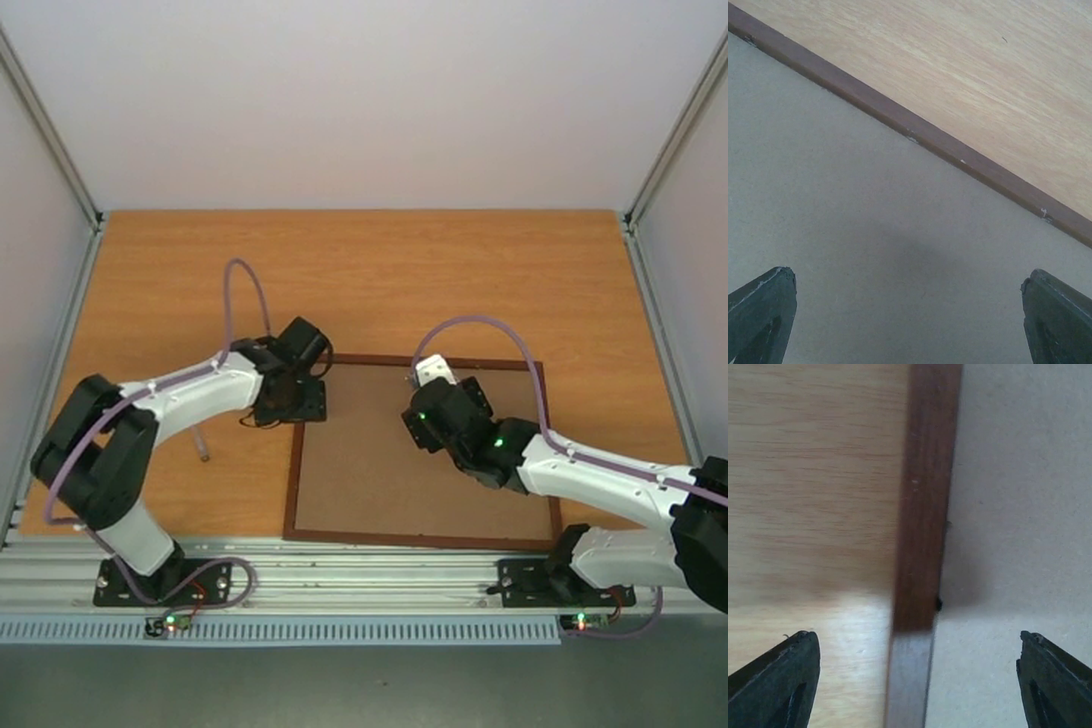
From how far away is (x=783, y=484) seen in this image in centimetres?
10.7

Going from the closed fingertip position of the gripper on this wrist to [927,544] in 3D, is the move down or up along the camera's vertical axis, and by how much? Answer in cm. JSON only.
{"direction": "up", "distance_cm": 3.4}

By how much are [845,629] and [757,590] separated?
0.122 ft

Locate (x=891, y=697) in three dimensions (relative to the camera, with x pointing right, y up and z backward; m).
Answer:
(-0.008, -0.062, -0.121)

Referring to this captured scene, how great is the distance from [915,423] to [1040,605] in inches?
3.36

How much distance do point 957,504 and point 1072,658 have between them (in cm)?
6.0

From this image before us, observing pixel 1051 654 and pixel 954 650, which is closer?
pixel 1051 654

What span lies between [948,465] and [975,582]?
46mm

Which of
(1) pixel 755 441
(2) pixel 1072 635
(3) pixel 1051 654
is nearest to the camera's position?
(3) pixel 1051 654

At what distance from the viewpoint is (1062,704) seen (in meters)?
0.065

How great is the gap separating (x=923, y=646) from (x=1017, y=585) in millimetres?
44

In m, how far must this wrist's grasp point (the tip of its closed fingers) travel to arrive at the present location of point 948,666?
0.034

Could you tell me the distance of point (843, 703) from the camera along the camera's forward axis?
13.0 cm

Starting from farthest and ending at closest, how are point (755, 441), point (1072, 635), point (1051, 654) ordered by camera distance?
point (1072, 635) > point (755, 441) > point (1051, 654)

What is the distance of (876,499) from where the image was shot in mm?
111

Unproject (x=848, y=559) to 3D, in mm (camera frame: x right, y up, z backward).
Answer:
(-24, -5, -115)

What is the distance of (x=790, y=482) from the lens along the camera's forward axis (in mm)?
107

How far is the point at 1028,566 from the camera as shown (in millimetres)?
115

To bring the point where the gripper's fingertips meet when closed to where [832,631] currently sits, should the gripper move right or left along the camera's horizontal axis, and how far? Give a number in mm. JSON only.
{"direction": "left", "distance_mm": 34}

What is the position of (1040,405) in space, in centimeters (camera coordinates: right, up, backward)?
(4.6, 4.9, -10.2)

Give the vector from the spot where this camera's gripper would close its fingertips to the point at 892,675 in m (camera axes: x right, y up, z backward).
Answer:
(-0.010, -0.018, -0.023)

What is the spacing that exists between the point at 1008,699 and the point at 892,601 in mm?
71

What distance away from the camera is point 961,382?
0.099 meters

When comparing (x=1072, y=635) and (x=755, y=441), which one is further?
(x=1072, y=635)

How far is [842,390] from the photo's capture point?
101 mm

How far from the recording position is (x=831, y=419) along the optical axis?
0.103 meters
